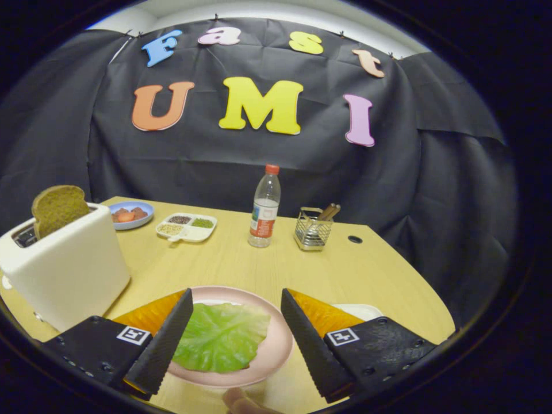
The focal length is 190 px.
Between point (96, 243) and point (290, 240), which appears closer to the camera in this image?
point (96, 243)

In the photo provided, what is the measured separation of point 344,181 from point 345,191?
0.059 metres

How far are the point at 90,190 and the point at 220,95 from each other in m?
0.859

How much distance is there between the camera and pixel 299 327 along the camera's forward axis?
0.094 m

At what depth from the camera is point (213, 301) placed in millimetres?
251

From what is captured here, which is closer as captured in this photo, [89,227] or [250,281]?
[89,227]

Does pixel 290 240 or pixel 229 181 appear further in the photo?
pixel 229 181

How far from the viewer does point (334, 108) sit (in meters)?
0.723

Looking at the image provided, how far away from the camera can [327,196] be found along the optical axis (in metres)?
0.858

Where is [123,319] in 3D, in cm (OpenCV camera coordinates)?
(-8.4, 7.7, 5.8)

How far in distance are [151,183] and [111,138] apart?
0.368 meters

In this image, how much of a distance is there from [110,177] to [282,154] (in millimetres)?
868

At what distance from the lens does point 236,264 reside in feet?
1.285

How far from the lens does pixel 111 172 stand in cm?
63.5

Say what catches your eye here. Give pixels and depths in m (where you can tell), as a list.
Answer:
- bench (240, 264): 0.394 m
- white tray (360, 311): 0.262 m
- pink plate (280, 339): 0.191 m
- small blue dish (143, 221): 0.452 m
- white divided dish (188, 227): 0.491 m
- wire basket (313, 230)

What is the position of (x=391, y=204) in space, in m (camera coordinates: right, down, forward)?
(0.637, -0.016, 0.861)

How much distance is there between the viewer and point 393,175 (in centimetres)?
81.9

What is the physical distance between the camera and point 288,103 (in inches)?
27.74
